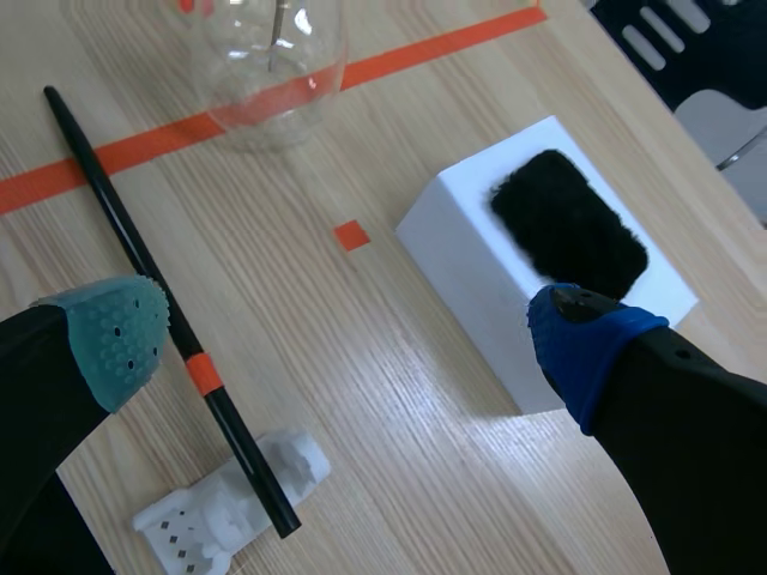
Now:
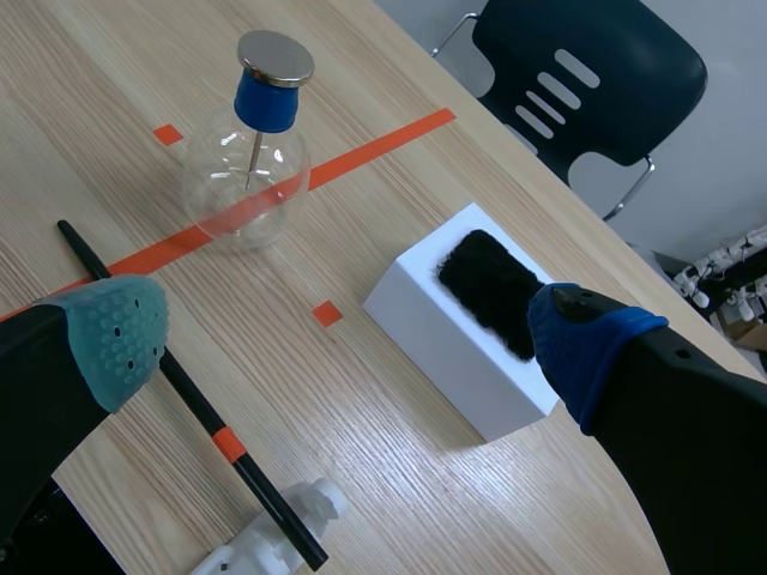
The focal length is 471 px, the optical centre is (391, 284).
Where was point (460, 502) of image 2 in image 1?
[478, 479]
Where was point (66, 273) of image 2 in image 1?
[48, 149]
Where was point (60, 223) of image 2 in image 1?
[47, 90]
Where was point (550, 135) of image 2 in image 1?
[661, 66]
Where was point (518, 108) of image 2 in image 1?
[627, 29]
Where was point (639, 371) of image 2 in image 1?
on the gripper
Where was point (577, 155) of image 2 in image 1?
[692, 91]
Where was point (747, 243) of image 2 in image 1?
out of view
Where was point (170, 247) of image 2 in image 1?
[174, 134]
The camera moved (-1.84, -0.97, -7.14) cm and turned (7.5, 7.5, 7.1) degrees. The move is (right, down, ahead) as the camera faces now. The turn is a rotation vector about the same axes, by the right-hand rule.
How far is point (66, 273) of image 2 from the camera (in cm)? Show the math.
In image 1: (48, 149)
Lens distortion: small
Without the rotation = (48, 149) rotated by (-7.5, -7.5, -7.1) degrees = (-59, 253)
Parallax in x = -59 − 66 = -125 px
Pixels from centre = -59 − 391 = -450 px
Depth = (focal length × move right − pixels from centre × move ahead) / parallax = (471 × (-1.84) − (-450) × (-7.14)) / (-125) = (-866.64 − 3213) / (-125) = -4079.64 / (-125) = 32.6 cm
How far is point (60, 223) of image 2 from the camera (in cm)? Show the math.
In image 1: (47, 90)
Lens distortion: small
Without the rotation = (47, 90) rotated by (-7.5, -7.5, -7.1) degrees = (-61, 191)
Parallax in x = -61 − 60 = -121 px
Pixels from centre = -61 − 391 = -452 px
Depth = (focal length × move right − pixels from centre × move ahead) / parallax = (471 × (-1.84) − (-452) × (-7.14)) / (-121) = (-866.64 − 3227.28) / (-121) = -4093.92 / (-121) = 33.8 cm
